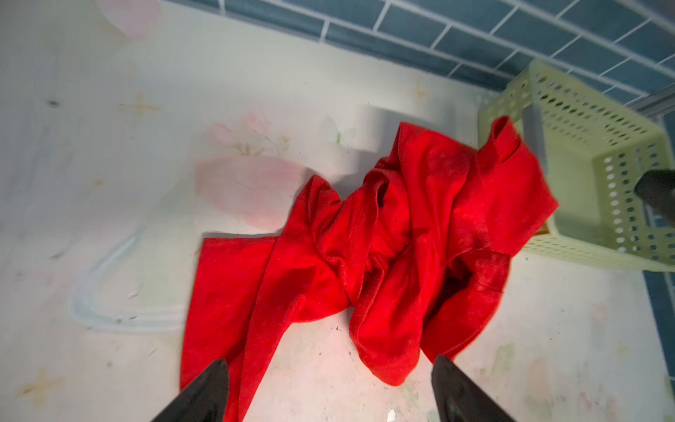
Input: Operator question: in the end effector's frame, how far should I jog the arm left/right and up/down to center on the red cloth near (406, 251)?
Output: 7.5 cm right, then 4.8 cm down
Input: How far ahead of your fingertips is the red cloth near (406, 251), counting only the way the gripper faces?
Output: 13.6 cm
